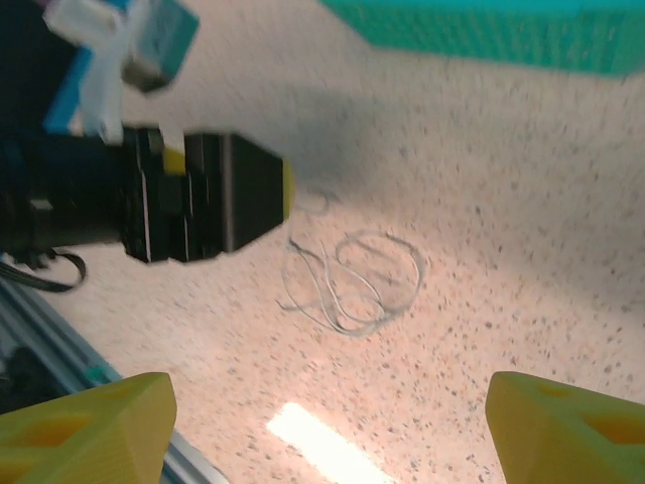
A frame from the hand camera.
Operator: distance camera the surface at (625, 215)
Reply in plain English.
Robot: I'd say 22.2cm.
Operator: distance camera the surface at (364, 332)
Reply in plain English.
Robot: I'd say 27.3cm.
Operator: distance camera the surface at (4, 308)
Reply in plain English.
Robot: I'd say 48.3cm.
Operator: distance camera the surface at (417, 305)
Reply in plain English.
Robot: I'd say 26.1cm.
